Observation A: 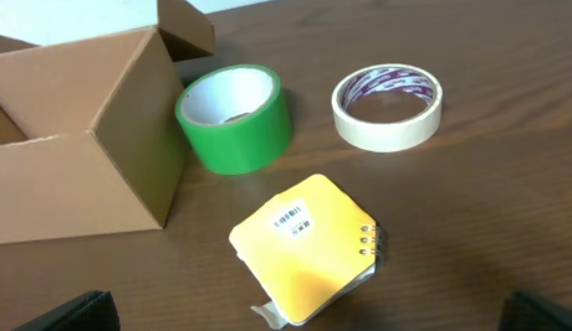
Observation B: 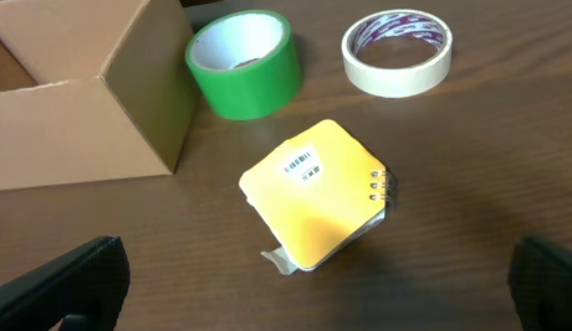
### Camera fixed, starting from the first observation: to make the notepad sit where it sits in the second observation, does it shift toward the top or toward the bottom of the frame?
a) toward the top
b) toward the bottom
a

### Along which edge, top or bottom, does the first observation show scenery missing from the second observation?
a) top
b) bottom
a

